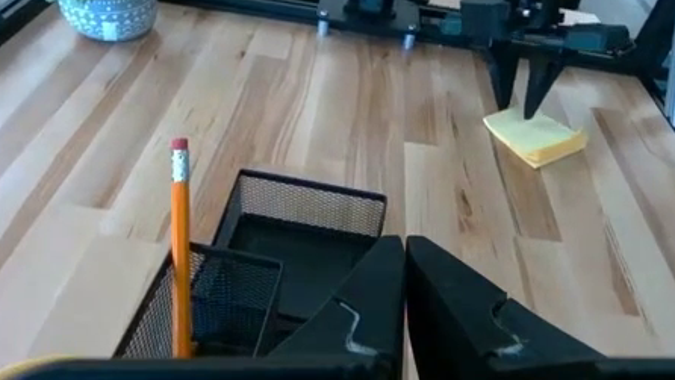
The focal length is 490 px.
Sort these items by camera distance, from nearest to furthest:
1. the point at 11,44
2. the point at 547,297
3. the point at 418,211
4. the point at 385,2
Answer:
the point at 547,297 < the point at 418,211 < the point at 11,44 < the point at 385,2

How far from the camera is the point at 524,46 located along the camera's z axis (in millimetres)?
482

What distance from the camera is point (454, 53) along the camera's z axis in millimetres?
608

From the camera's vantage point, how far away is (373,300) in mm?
73

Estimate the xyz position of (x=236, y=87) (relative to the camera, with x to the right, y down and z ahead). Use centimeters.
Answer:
(-10.2, -10.6, 50.7)

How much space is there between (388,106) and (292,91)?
10.1 cm

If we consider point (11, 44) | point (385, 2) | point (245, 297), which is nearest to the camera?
point (245, 297)

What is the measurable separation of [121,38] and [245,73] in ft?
0.453

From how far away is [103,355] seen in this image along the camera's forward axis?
0.301 metres

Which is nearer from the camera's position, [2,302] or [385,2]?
[2,302]

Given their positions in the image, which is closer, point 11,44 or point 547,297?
point 547,297

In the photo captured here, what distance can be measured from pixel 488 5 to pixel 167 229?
0.351 meters

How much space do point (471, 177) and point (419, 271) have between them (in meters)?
0.376

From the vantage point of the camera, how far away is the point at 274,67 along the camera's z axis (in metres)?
0.540

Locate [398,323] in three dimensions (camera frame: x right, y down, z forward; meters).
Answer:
(0.009, 0.018, 0.068)

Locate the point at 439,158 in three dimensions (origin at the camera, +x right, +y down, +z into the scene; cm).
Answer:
(9.8, -3.0, 46.0)

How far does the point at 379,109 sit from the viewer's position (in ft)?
1.660

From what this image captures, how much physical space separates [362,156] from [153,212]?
0.183 metres

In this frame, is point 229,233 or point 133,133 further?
point 133,133

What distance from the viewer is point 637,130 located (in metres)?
0.531

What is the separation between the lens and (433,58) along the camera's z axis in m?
0.593

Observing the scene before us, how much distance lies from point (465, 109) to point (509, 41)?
84 millimetres

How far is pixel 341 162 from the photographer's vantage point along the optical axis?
0.443 metres
